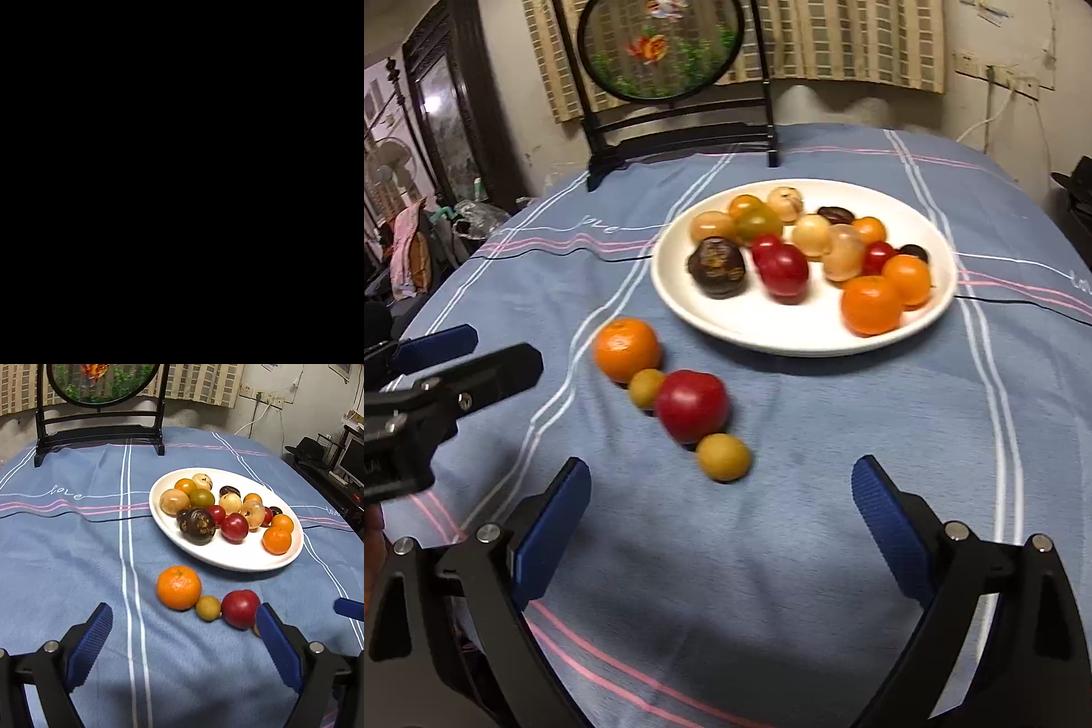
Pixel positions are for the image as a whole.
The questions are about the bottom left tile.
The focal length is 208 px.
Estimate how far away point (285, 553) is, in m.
0.28
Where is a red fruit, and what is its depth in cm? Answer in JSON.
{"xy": [240, 609], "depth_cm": 19.1}
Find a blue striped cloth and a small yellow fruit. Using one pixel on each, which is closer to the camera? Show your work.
Blue striped cloth: at (48, 553), depth: about 22.8 cm
Small yellow fruit: at (208, 608), depth: about 19.7 cm
Depths: 19.7 < 22.8
Closer to the camera: small yellow fruit
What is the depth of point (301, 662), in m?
0.06
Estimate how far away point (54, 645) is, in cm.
6.7
